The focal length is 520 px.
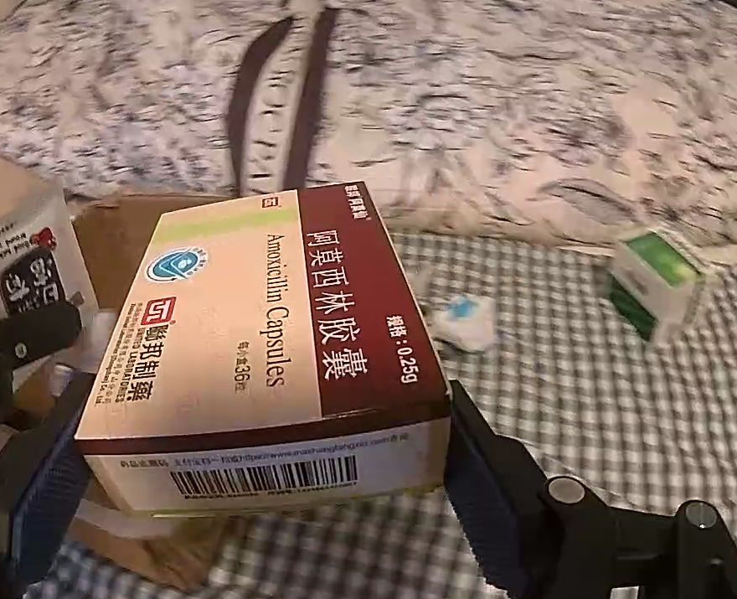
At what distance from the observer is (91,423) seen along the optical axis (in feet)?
0.29

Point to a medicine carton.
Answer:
[270,321]

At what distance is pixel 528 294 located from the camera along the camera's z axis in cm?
53.0

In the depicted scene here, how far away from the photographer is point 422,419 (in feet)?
0.31

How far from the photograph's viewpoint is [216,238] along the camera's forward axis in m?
0.14

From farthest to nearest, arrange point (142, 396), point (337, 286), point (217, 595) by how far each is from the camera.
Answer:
point (217, 595) → point (337, 286) → point (142, 396)

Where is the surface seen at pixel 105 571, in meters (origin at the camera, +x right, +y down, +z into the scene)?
(-0.176, 0.203, 0.300)

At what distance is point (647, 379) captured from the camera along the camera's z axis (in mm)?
424

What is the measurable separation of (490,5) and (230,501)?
2.549 feet

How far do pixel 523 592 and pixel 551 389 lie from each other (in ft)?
1.26

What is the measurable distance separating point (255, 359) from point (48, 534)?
53 millimetres

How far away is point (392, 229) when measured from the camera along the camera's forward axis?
60.1 centimetres

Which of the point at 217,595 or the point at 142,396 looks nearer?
the point at 142,396

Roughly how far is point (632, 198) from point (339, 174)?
0.35 metres

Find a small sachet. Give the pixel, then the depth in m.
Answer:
[18, 273], 0.174 m

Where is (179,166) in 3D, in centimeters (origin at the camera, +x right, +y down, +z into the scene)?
(-25.0, -17.8, 64.4)

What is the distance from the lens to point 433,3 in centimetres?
70.6

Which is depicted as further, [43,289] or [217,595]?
[217,595]

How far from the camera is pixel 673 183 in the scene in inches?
21.03
